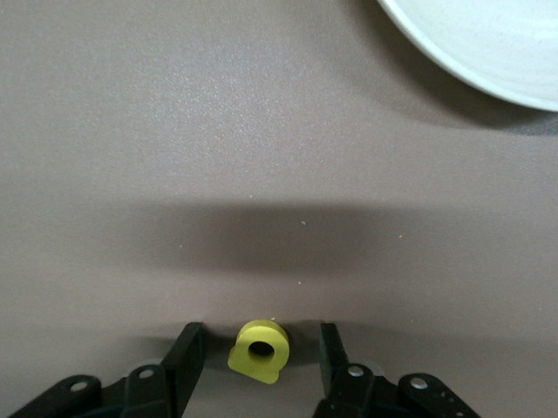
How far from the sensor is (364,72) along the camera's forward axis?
144 millimetres

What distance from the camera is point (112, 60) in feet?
0.452

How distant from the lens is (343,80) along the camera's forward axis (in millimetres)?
144

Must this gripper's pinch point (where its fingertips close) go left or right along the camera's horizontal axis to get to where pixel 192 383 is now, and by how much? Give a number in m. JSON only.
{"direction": "left", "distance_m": 0.028}

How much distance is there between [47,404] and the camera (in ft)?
0.318

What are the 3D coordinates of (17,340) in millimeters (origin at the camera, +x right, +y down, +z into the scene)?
(-119, 57, 151)

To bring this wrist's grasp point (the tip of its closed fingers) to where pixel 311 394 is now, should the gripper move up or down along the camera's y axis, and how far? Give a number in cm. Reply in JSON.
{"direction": "down", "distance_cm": 2.6}

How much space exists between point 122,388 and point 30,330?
0.071 meters

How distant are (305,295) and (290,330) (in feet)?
0.060

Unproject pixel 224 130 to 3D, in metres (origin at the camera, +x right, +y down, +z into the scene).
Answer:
(-0.024, -0.035, 0.144)

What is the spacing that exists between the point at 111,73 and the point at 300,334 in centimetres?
14.1

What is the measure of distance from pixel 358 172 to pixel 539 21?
0.311 feet

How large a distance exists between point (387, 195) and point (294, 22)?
0.275ft

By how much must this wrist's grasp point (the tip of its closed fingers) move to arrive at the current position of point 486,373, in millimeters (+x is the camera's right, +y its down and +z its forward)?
(112, 17, 1)

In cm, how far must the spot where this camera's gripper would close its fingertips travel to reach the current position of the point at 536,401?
14.2

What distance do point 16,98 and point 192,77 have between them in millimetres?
72

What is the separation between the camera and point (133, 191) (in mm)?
145

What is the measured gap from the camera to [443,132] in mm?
149

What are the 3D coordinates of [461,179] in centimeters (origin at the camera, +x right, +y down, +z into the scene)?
(8.1, -1.5, 15.2)

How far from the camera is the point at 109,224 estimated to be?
14.7 cm

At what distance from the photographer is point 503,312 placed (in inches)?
6.36

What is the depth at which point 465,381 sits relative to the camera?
0.543 ft
